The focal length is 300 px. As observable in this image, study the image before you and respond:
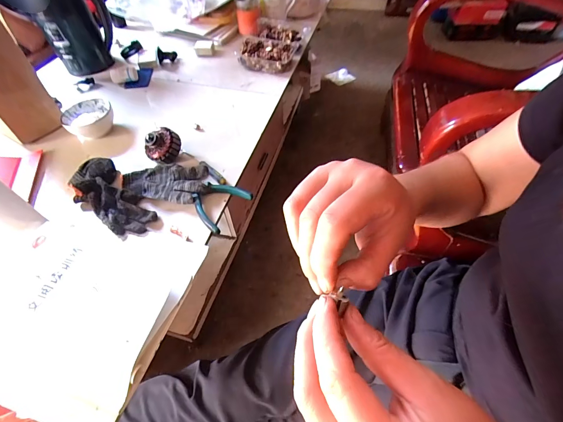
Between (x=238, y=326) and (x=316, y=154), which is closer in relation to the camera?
(x=238, y=326)

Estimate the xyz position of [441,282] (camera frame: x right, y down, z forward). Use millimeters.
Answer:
(244, 108, 449)

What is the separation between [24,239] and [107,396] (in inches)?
11.84

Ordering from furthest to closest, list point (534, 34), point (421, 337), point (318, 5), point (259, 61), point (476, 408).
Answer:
point (534, 34) > point (318, 5) > point (259, 61) > point (421, 337) > point (476, 408)

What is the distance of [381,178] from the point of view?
0.608ft

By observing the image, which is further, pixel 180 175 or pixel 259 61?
pixel 259 61

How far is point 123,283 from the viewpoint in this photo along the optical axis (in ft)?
1.501

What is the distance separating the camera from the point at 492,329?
1.009ft

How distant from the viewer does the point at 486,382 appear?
0.312m

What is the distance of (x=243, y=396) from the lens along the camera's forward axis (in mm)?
470

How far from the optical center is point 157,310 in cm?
43.5

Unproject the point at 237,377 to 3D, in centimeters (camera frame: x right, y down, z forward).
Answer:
(-7.1, 27.2, 48.1)

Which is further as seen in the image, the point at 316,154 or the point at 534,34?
the point at 534,34

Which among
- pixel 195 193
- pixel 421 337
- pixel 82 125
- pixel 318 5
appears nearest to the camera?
pixel 421 337

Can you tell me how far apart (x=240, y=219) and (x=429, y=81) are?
854 millimetres

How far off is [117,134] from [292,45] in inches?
22.41

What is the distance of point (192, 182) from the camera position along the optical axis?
0.580 metres

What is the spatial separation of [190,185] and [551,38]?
7.935ft

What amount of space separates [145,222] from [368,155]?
0.994 metres

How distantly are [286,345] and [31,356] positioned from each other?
0.365m

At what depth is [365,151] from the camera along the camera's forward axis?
128.2cm

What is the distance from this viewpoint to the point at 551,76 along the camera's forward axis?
0.927 meters

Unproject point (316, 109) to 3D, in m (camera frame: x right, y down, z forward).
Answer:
(0.173, -0.503, 1.459)
